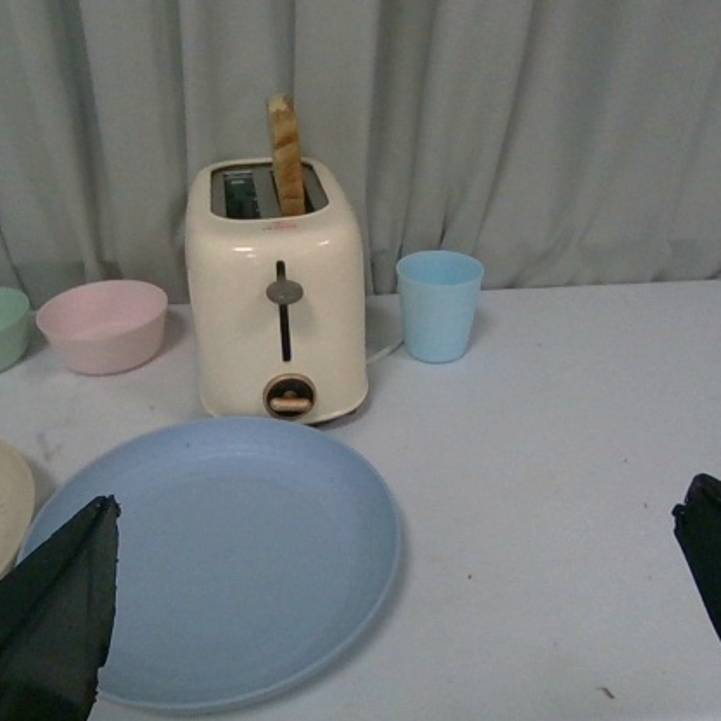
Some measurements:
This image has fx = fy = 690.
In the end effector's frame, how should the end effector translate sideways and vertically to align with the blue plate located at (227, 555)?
left: 6.4 centimeters, down: 26.0 centimeters

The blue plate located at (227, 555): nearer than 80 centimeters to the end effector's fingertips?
yes

